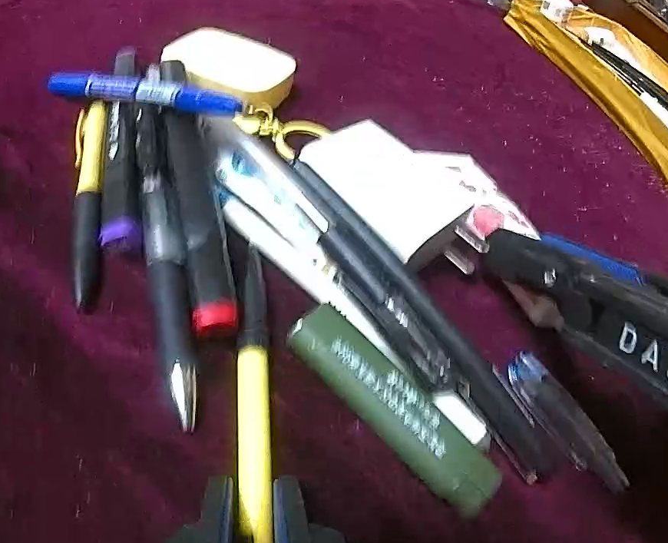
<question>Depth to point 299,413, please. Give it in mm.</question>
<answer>134 mm</answer>
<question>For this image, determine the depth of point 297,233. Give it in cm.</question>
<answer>15.9 cm</answer>
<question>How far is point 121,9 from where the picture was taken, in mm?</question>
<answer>293 mm</answer>
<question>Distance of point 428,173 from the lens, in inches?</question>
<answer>7.2 in</answer>
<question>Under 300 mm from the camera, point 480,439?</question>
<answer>yep</answer>
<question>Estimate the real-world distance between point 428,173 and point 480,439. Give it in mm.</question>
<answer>101 mm</answer>
